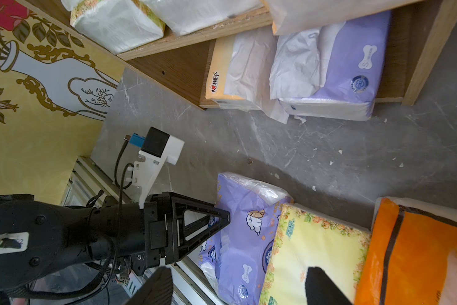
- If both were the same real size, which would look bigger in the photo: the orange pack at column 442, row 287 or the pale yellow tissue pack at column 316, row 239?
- the orange pack
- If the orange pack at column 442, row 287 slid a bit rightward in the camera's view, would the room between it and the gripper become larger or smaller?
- larger
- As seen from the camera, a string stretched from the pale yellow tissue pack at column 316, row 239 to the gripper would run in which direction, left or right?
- left
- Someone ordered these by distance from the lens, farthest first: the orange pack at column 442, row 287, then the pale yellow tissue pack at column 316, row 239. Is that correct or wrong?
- wrong
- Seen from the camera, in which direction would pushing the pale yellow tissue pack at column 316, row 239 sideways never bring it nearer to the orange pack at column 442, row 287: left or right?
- left
